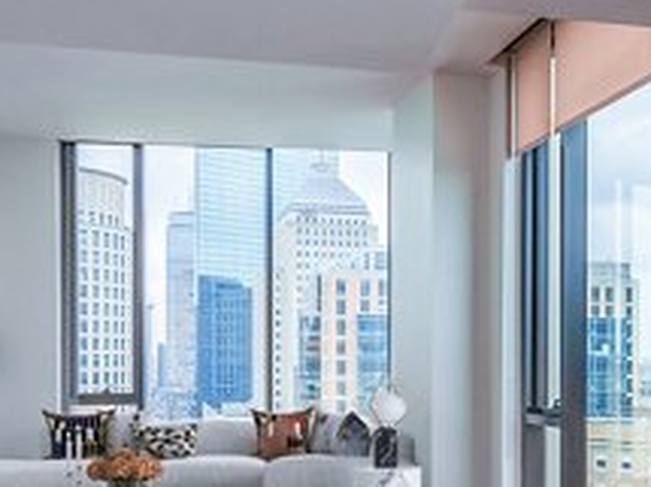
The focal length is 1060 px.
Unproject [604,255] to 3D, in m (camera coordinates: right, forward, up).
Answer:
(1.44, 5.39, -0.06)

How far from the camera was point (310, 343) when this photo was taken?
9.29 meters

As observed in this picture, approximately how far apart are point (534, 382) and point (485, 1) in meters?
2.87

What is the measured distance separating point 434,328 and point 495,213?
828 millimetres

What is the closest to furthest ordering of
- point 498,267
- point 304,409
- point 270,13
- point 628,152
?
point 270,13 < point 628,152 < point 498,267 < point 304,409

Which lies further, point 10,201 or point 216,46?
point 10,201

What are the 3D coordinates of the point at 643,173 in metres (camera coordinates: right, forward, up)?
(1.52, 4.98, 0.34)

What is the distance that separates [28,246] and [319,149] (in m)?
2.51

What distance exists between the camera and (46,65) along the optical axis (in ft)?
23.4

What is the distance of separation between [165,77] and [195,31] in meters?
3.00

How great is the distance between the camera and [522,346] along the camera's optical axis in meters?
6.39

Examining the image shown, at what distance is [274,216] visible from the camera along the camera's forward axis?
963 cm

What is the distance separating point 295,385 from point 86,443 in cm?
193

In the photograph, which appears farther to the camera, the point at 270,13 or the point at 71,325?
the point at 71,325

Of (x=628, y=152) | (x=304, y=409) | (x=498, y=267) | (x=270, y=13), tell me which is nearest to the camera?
(x=270, y=13)

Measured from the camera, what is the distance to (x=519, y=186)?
6.57 meters

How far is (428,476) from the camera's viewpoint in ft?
21.8

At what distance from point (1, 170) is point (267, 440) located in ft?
10.7

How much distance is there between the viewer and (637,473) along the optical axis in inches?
196

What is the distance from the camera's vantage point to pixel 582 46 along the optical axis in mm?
5413

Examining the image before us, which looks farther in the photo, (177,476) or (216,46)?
(177,476)

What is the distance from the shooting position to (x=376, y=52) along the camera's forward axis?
4424mm

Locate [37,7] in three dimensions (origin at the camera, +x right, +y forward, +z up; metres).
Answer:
(-0.97, 4.07, 0.81)
